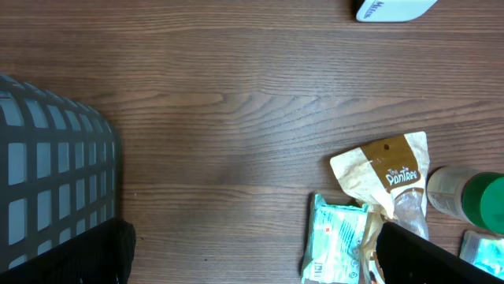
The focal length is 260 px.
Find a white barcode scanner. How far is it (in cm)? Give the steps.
Location: (380, 15)
Edge pixels: (357, 11), (425, 11)
Apparent size = 425 − 357 = 68 px
Real size ≈ 8.5 cm
Distance = focal length × real size / apparent size = 260 × 8.5 / 68 = 32.5 cm
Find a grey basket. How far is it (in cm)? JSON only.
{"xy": [58, 140], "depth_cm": 19.5}
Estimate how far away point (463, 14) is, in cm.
35.3
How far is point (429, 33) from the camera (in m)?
0.352
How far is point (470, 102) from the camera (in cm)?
35.6
